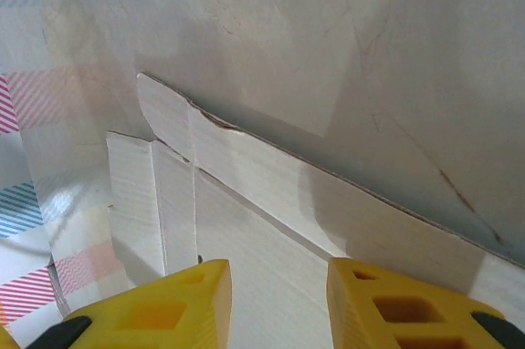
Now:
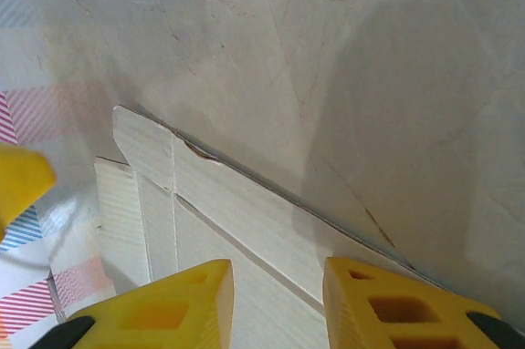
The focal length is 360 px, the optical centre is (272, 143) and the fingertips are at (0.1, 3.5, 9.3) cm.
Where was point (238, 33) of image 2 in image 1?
out of view
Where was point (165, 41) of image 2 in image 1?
out of view
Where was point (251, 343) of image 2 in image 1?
[280, 323]
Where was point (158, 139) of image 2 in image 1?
[176, 109]
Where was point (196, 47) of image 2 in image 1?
[233, 1]
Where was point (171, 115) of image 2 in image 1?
[198, 80]
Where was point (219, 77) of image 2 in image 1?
[260, 33]
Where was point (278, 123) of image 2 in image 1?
[332, 79]
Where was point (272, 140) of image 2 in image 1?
[323, 100]
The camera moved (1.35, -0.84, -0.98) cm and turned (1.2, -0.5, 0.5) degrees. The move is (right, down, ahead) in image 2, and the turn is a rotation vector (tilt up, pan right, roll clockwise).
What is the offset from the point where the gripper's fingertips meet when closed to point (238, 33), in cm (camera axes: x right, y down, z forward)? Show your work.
Same point in image 1: out of view, so can't triangulate
Depth by eye ≈ 9.9 cm
Right of the camera = (x − centre x) × depth / focal length = (238 − 272) × 9.9 / 360 = -0.9 cm
Down from the camera = (y − centre y) × depth / focal length = (33 − 143) × 9.9 / 360 = -3.0 cm
Offset = (right, down, depth) − fingertips = (-0.9, -3.0, 9.9) − (0.1, 3.5, 9.3) = (-1.0, -6.5, 0.6) cm
Is that point where the fingertips would close? no
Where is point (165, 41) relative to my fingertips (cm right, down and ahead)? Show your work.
Same point in image 1: out of view, so can't triangulate
Depth by eye ≈ 12.9 cm
Right of the camera = (x − centre x) × depth / focal length = (165 − 272) × 12.9 / 360 = -3.8 cm
Down from the camera = (y − centre y) × depth / focal length = (41 − 143) × 12.9 / 360 = -3.7 cm
Offset = (right, down, depth) − fingertips = (-3.8, -3.7, 12.9) − (0.1, 3.5, 9.3) = (-3.9, -7.2, 3.6) cm
Is that point where the fingertips would close? no
